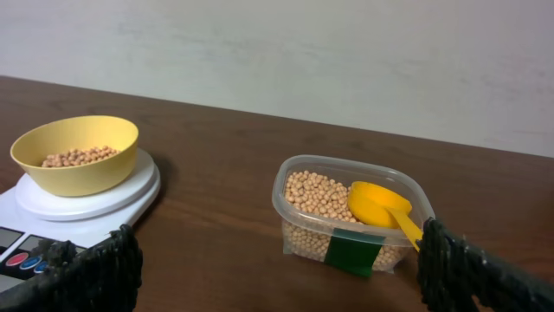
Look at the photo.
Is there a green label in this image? yes
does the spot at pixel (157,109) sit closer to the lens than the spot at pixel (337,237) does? no
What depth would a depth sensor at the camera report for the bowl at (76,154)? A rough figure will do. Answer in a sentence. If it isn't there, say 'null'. Its depth is about 329 millimetres.
